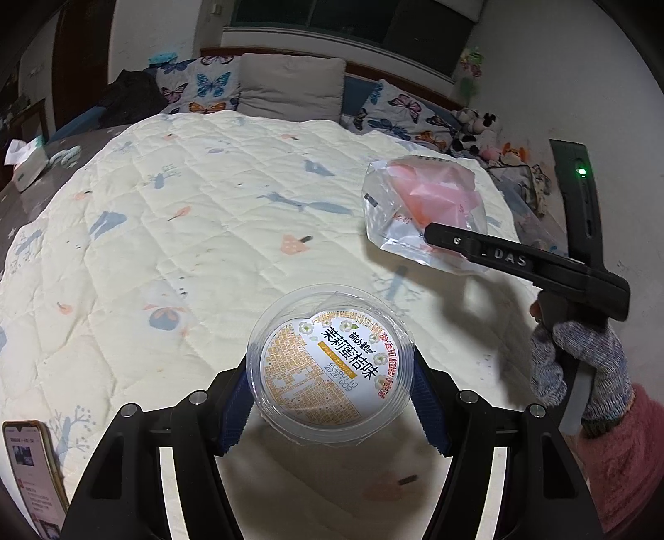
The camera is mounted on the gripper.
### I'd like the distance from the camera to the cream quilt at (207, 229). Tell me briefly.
The distance between the lens and the cream quilt at (207, 229) is 21.8 centimeters.

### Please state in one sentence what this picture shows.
The picture shows a gripper holding a round, clear container with a printed label above a quilted, patterned cover, while a gloved hand holds a second black device near a plastic package.

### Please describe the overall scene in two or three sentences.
A pale quilted cover with scattered printed motifs fills most of the view, with cushions and soft toys along its far end. In the foreground, black gripper jaws hold a round, labelled container, and a phone lies at the lower left. At the right, a gloved hand holds a black device marked "DAS" beside a clear and pink plastic package.

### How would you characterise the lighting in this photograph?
The lighting is soft and fairly dim, with the corners of the image darkened.

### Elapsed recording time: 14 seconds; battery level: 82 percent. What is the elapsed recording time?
The elapsed recording time is 14 seconds.

